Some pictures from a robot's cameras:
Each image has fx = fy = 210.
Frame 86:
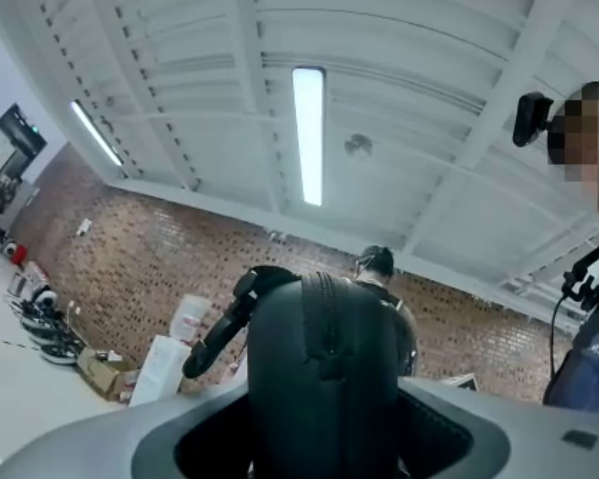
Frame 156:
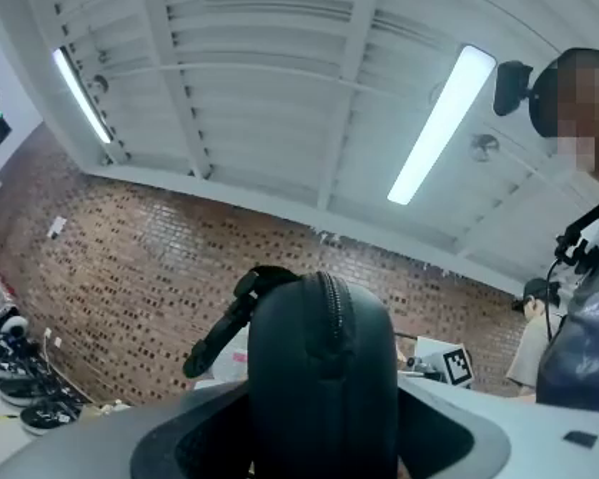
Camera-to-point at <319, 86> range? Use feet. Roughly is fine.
5 ft
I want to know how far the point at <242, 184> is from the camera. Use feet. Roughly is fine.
8 ft
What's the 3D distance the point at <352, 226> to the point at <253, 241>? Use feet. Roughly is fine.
3 ft
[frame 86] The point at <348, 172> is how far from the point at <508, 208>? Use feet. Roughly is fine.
5 ft
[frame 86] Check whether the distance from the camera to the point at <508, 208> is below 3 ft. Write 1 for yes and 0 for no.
0
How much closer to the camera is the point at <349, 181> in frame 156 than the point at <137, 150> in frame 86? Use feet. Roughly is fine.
3 ft
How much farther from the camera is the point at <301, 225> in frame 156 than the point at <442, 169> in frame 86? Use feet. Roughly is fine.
2 ft
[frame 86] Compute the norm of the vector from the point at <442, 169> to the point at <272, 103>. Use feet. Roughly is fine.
5 ft
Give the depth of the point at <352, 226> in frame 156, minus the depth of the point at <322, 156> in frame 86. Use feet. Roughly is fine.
2 ft
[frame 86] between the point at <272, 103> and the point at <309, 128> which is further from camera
The point at <272, 103>
